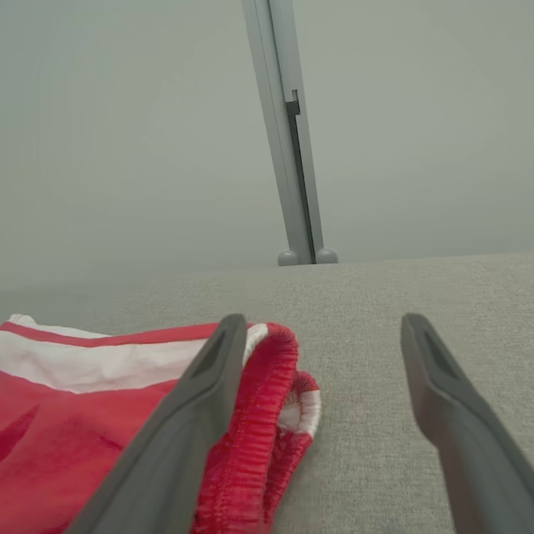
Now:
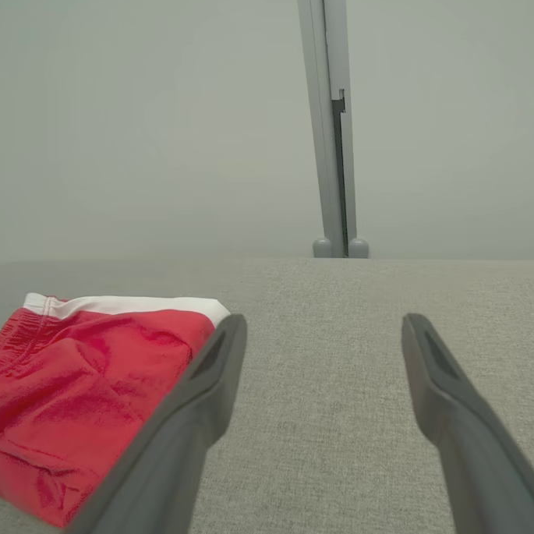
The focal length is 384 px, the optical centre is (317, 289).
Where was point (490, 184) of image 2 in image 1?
[458, 182]
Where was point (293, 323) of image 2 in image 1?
hidden
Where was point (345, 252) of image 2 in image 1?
[312, 263]
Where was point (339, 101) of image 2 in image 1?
[293, 103]
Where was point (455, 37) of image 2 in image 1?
[408, 29]
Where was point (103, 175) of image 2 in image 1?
[44, 197]
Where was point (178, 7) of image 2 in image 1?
[113, 11]
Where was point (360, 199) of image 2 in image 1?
[324, 207]
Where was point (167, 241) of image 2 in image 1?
[120, 265]
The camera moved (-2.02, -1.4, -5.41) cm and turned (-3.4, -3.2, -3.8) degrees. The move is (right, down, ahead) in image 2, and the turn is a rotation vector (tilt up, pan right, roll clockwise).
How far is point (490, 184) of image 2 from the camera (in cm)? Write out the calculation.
In image 1: (458, 182)
Lens distortion: small
With the camera's turn undone = (458, 182) rotated by (3.4, 3.2, 3.8) degrees = (494, 165)
Parallax in y = 165 - 184 = -19 px
Pixels from centre = 165 - 289 = -124 px
Depth = (focal length * move down - pixels from centre * move ahead) / parallax = (384 * (-1.4) - (-124) * (-5.41)) / (-19) = (-537.6 - 670.84) / (-19) = -1208.44 / (-19) = 63.6 cm
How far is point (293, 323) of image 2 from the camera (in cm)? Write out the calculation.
In image 1: hidden, so can't triangulate
Depth by eye ~ 32.9 cm
